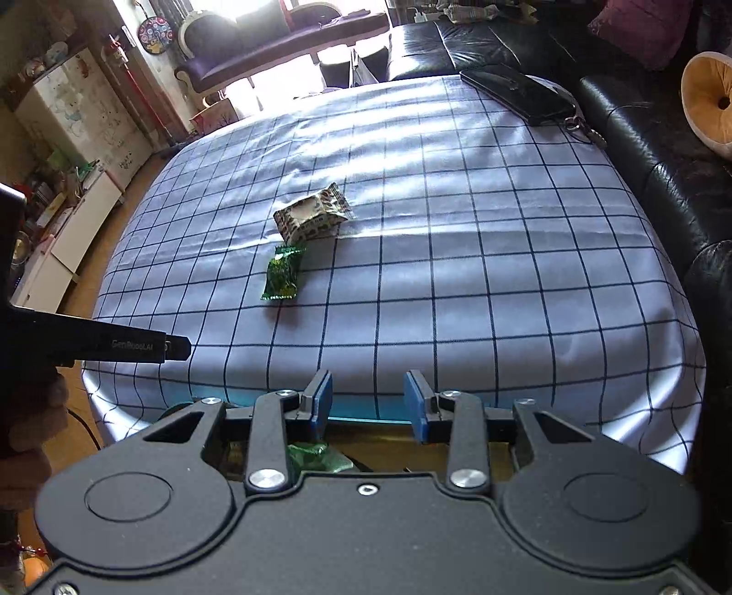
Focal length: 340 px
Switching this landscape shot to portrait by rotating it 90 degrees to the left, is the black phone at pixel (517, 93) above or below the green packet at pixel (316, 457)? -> above
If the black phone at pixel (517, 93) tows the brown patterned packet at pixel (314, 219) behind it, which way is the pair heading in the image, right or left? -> right
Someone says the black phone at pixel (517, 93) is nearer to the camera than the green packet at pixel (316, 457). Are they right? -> no
